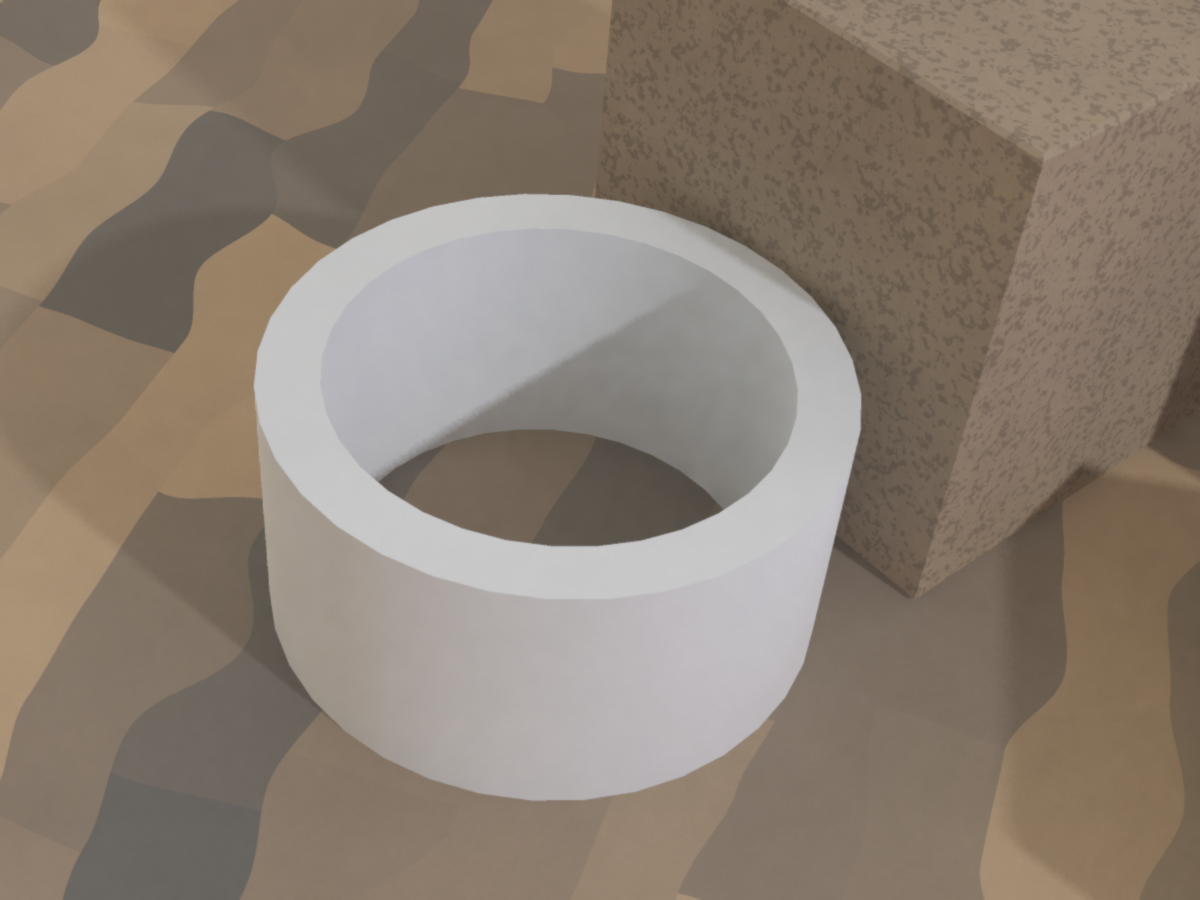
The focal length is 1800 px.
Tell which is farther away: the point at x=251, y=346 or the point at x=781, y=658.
point at x=251, y=346
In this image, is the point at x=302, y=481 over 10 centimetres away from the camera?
Yes.
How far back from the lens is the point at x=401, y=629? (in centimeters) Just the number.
26.5
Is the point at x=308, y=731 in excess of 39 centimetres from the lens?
No.
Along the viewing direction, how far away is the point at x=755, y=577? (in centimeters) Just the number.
26.4
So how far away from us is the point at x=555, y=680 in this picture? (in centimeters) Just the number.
26.5
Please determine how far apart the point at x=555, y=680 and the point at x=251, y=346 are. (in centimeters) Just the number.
12.5
